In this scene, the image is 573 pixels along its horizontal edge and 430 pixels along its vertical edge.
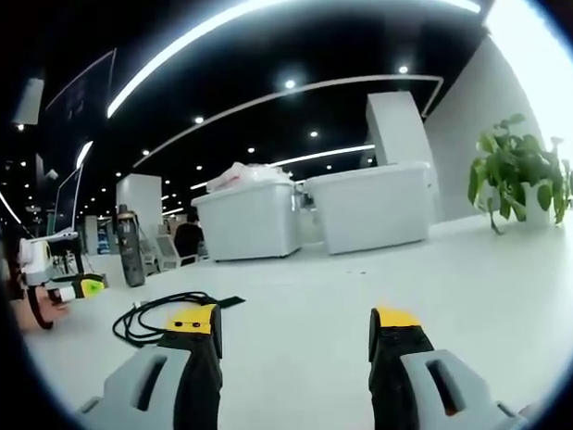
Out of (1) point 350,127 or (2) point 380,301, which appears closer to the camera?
(2) point 380,301

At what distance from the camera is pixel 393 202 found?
1.622 feet

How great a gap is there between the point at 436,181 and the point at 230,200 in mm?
2730

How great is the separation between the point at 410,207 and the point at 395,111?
2566mm

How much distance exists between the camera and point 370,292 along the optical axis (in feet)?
0.844

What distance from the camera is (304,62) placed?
2034 mm

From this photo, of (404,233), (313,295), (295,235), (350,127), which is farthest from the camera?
(350,127)

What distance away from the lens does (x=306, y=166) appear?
511.4 centimetres

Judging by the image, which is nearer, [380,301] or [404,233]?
[380,301]

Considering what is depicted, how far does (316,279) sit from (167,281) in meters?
0.437

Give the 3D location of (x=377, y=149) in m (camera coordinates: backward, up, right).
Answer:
(-2.748, 1.046, 1.429)

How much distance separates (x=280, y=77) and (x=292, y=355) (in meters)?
3.016

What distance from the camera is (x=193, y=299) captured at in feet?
1.019

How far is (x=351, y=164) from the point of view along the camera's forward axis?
4.831 m

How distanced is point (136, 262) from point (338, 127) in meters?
4.336

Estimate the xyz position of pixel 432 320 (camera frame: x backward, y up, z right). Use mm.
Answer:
(-136, -109, 147)

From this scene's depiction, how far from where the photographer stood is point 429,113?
2830 mm

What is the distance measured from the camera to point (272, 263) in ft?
1.979

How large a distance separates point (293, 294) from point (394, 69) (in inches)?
127.88

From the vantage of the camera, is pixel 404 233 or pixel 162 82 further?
pixel 162 82

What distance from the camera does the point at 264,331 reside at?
20.1 centimetres

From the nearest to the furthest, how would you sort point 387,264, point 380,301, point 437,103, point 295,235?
point 380,301 → point 387,264 → point 295,235 → point 437,103

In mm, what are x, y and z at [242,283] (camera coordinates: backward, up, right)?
(-422, -155, -101)
